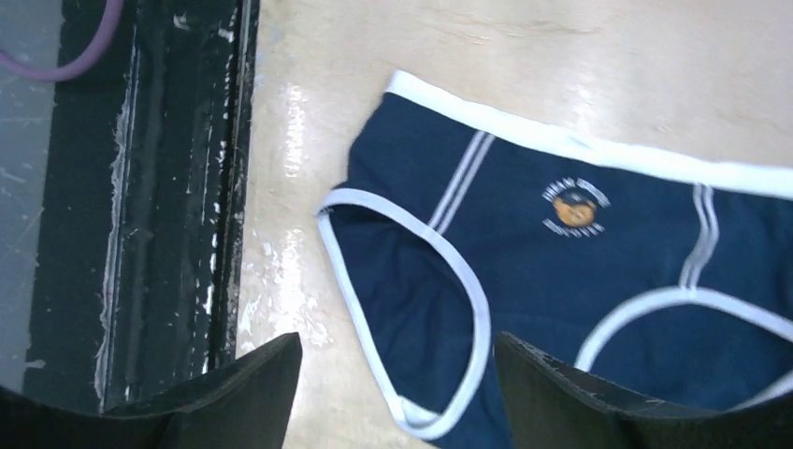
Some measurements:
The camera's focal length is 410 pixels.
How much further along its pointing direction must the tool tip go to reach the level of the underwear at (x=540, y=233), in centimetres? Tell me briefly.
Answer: 9.6 cm along the approach axis.
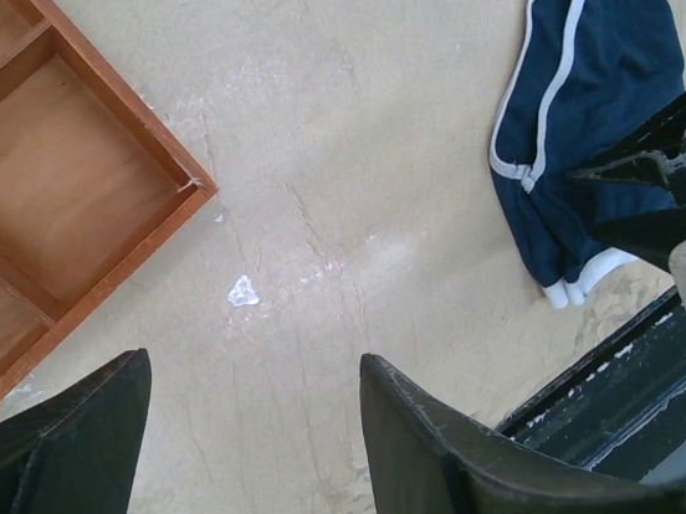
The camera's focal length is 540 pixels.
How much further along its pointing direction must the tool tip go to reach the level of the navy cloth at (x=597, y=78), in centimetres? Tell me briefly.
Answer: 23.8 cm along the approach axis.
